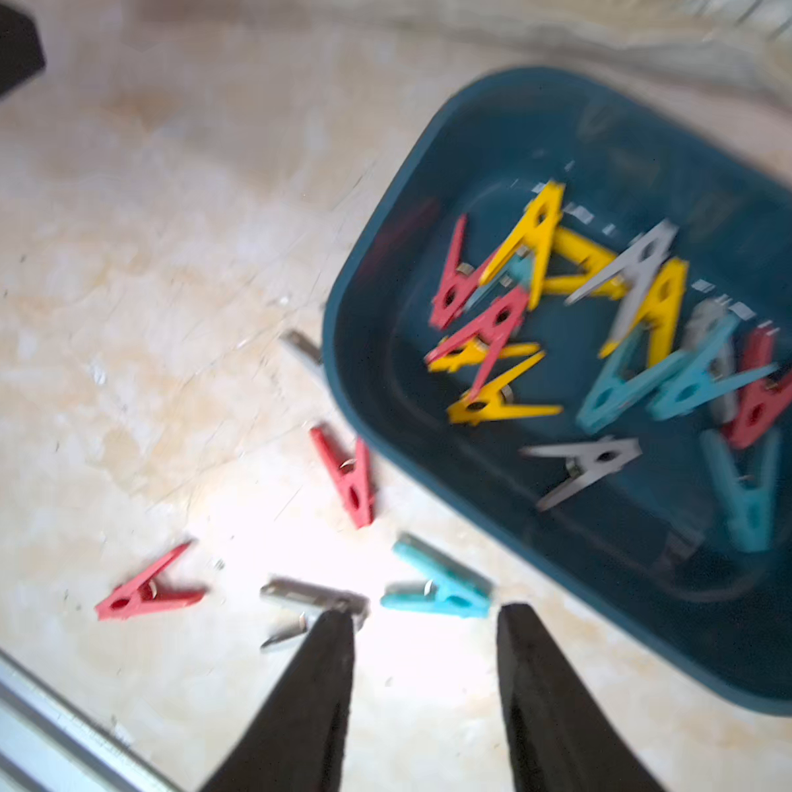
Compute the depth of the red clothespin @ x=136, y=598 in camera coordinates. (in cm) Answer in a sentence.

The camera is 23.9 centimeters from the red clothespin @ x=136, y=598.

Left or right of the claw is the red clothespin @ x=136, y=598? Tell me briefly.

Left, judging by the image.

Quick one: lateral offset from the jaws to the grey clothespin @ x=598, y=457, in cm? Answer in a sentence.

I'd say 8.8 centimeters to the right.

Could you tell me how far to the left or right the teal clothespin @ x=748, y=499 is from the fingers, in cm? Answer in a sentence.

That's 15.6 centimeters to the right.

